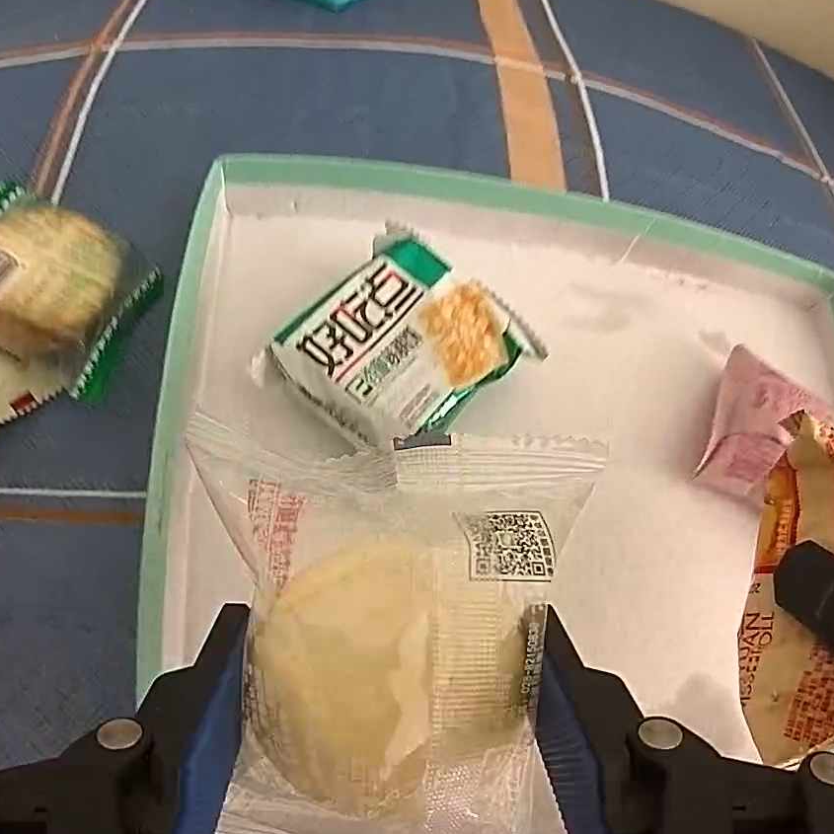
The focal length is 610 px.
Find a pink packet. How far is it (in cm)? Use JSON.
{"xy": [746, 419], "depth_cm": 19.4}
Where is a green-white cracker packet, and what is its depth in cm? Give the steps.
Pixel: (400, 346)
Endpoints: (336, 286), (457, 411)
Size in pixels = sqrt((457 - 336)**2 + (411 - 286)**2) = 174 px
Real size ~ 5.2 cm
Depth = focal length * real size / size in pixels = 610 * 5.2 / 174 = 18.2 cm
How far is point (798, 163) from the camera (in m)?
0.289
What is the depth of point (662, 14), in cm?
31.7
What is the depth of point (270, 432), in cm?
19.0
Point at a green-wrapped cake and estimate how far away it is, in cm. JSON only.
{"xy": [31, 278], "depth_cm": 15.6}
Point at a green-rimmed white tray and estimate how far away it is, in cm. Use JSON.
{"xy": [179, 340], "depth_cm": 16.7}
